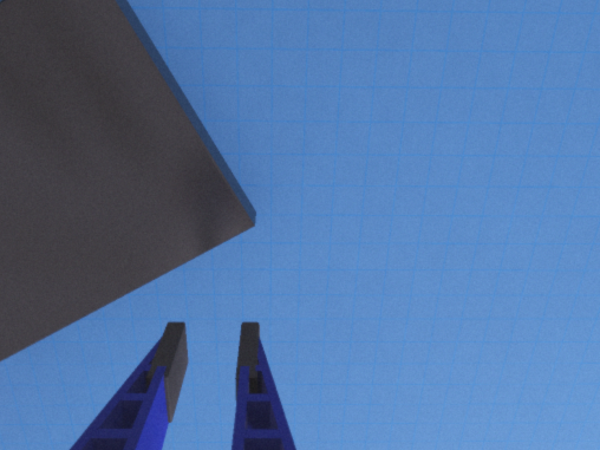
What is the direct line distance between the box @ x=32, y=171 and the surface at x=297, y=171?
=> 11 cm.
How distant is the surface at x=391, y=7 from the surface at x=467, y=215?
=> 10 cm.
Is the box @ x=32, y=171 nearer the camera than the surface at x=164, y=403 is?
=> No.
